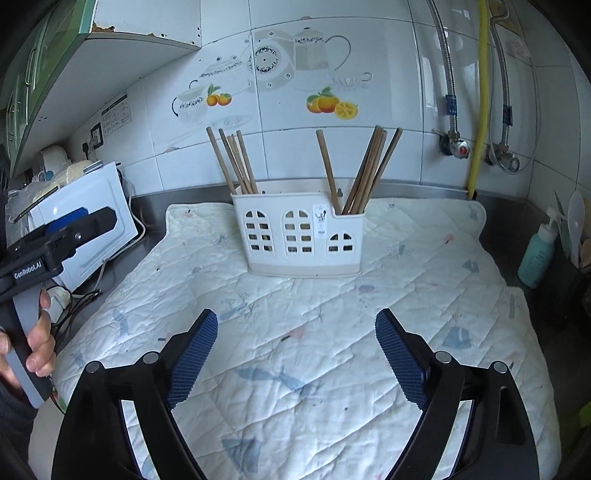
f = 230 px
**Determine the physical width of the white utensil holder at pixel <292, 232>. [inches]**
7.4 inches

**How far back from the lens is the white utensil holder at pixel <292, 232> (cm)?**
33.3 centimeters

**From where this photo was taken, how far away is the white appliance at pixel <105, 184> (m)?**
0.441 meters

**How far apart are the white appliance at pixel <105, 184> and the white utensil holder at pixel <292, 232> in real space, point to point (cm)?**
54.8 centimeters

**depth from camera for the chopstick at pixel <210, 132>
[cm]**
26.6 centimeters

